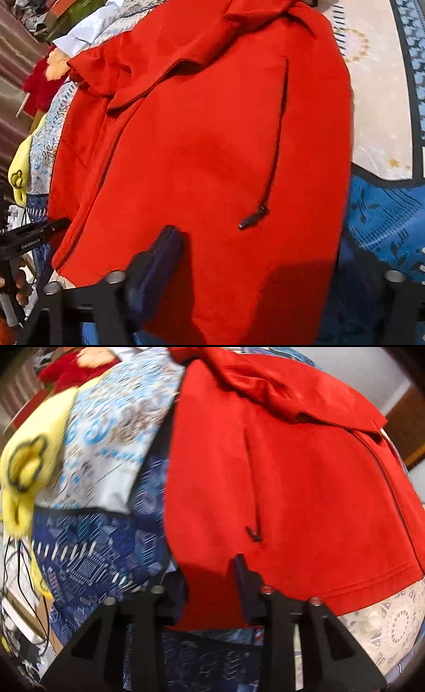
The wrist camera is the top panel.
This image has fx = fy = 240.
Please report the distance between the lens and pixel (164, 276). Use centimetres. 9.2 centimetres or so.
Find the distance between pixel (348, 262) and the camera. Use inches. 3.0 inches.
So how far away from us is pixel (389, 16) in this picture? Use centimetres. The depth is 15.9 centimetres.
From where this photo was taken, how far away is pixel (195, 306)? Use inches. 4.0 inches.
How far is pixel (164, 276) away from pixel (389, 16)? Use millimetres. About 292 millimetres, straight-line.
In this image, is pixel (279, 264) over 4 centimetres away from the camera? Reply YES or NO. YES
